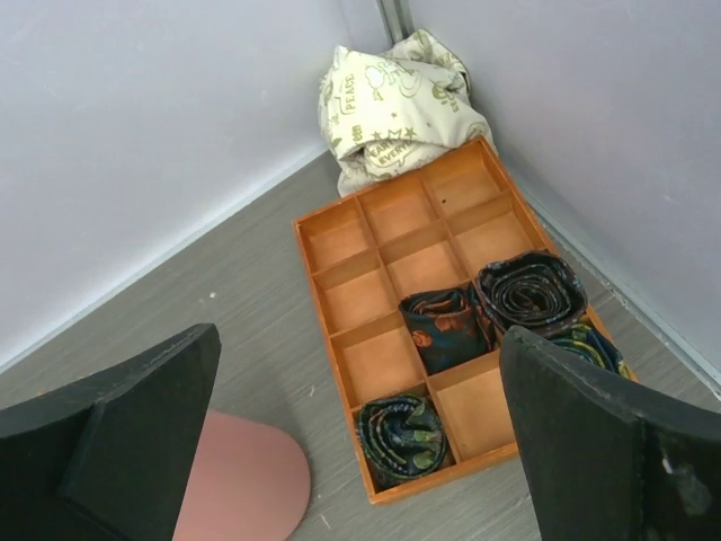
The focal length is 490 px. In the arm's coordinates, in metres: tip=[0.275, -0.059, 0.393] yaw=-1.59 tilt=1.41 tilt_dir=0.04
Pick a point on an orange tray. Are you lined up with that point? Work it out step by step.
Orange tray: at (404, 239)
Spot straight below the gripper: (486, 485)
Gap right in the image ≈ -0.058 m
Gap up in the image ≈ 0.266 m
Image right, in the arm's axes = (cos(yaw), sin(yaw)) = (cos(-1.59), sin(-1.59)) = (-0.019, -1.000)
Image up, in the arm's axes = (-sin(yaw), cos(yaw)) = (1.000, -0.019)
Move = gap right · image right + gap up · image up = -0.058 · (-0.019, -1.000) + 0.266 · (1.000, -0.019) = (0.267, 0.053) m
New position = tip + move = (0.275, -0.059) + (0.267, 0.053) = (0.542, -0.006) m
Length of the move = √(0.267² + 0.053²) = 0.272 m
Lined up (within 0.02 m)? 0.272 ≥ 0.02, so no
